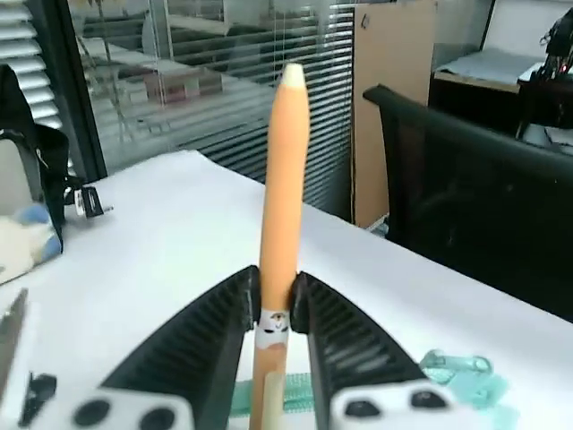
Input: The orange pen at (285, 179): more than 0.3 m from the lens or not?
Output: no
